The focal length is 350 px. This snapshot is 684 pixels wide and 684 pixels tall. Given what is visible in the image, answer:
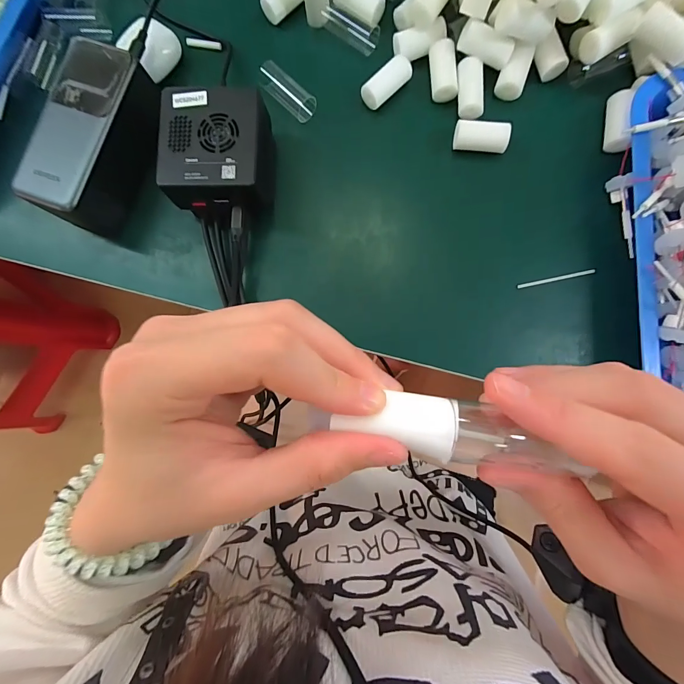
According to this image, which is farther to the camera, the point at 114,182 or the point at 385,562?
the point at 114,182

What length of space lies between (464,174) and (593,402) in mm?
252

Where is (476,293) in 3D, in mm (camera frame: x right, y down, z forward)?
(122, -44, 318)

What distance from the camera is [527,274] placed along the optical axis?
30.1cm

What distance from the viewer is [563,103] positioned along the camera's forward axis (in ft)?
0.961

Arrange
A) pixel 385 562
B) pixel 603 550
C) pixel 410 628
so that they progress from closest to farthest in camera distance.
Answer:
pixel 603 550, pixel 410 628, pixel 385 562

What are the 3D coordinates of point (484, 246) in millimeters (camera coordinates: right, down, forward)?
(126, -85, 311)

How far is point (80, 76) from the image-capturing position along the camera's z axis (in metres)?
0.259

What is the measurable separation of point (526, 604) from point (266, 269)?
0.335m

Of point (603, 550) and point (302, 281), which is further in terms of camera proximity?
point (302, 281)

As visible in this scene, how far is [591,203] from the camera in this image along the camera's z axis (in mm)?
286

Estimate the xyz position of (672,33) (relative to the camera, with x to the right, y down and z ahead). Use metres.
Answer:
(0.229, -0.213, 0.243)

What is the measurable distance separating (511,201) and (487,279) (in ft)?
0.216

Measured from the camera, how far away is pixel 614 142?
277 millimetres

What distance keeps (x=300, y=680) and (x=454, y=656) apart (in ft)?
0.282

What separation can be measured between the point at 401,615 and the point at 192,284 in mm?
280

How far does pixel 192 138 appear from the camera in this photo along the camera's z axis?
0.833 ft

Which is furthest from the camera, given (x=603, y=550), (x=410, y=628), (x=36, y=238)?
(x=36, y=238)

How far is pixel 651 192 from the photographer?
0.253 metres

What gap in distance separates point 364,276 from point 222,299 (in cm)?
12.6

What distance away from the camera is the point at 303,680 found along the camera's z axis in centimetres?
13.3

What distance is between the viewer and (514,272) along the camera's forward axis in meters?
0.306
